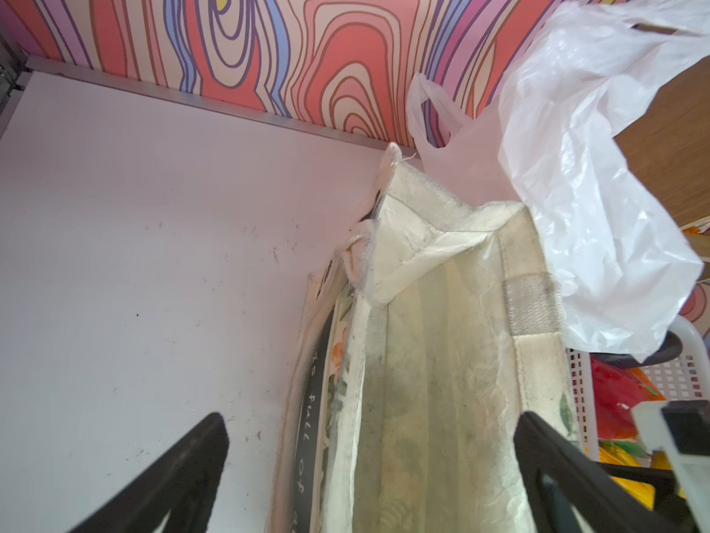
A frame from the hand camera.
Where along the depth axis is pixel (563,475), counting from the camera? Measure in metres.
0.070 m

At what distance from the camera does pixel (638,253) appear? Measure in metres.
0.200 m

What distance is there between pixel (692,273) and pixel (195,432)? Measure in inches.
11.5 in

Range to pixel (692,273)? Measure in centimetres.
18.8 cm

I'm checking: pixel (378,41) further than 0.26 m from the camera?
yes

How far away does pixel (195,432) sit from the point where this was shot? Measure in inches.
3.3 in

